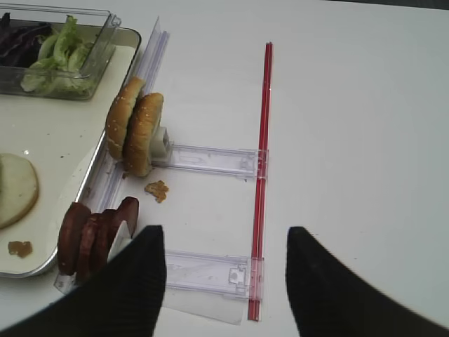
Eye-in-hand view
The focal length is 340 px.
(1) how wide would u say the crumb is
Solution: 0.9 in
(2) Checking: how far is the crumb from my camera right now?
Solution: 14.9 in
